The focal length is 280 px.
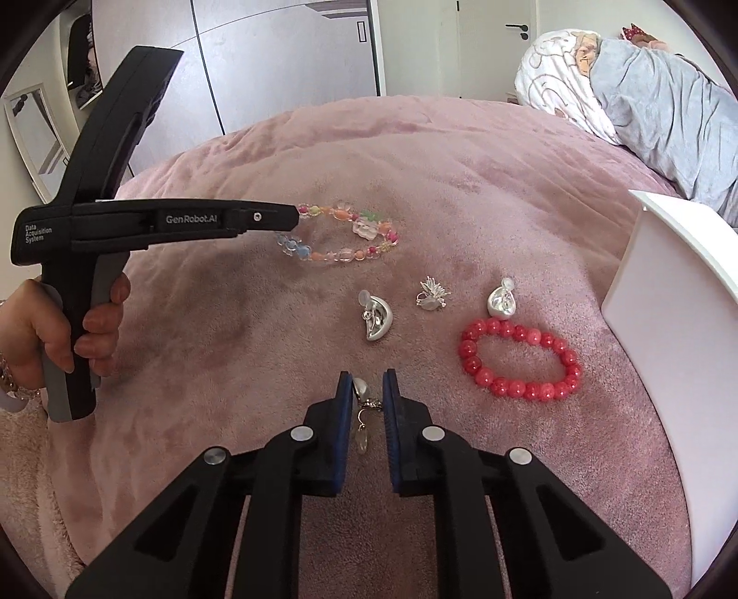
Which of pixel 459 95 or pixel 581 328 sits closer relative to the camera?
pixel 581 328

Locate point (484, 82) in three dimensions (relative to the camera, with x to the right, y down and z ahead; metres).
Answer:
(0.869, -1.690, 1.503)

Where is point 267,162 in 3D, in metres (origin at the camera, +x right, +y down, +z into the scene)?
(-0.134, -0.191, 0.323)

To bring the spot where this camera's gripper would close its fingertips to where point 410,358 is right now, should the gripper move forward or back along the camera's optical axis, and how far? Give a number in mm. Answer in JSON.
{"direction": "forward", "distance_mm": 21}

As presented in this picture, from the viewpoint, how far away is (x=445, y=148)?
326 mm

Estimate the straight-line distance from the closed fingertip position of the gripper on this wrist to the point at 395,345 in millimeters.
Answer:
34

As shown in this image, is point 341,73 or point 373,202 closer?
point 373,202

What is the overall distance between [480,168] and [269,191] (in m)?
0.244

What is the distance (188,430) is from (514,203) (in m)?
0.328

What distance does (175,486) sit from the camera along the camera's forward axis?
4.9 cm

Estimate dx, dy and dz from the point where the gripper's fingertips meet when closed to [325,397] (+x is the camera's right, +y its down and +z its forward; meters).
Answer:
(-0.023, 0.010, 0.008)

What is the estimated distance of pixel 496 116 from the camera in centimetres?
42.6

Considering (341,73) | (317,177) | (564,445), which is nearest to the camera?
(564,445)

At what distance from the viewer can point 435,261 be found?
0.637 ft

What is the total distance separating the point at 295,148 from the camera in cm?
34.3

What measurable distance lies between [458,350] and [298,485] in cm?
11.3

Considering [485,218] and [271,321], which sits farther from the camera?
[485,218]

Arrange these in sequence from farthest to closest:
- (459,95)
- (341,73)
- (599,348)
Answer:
(459,95)
(341,73)
(599,348)

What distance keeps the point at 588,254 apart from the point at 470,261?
0.130 metres

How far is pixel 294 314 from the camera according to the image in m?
0.174

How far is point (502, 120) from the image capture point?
0.419 metres

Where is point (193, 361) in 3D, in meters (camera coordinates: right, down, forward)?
(-0.111, 0.034, 0.153)

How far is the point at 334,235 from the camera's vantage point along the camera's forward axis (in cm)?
22.0

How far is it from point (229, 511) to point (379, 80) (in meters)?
1.809

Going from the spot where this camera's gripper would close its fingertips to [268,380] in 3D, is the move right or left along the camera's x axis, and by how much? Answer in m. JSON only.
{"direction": "left", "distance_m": 0.056}

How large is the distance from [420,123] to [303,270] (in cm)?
35.9

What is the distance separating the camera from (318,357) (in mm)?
153
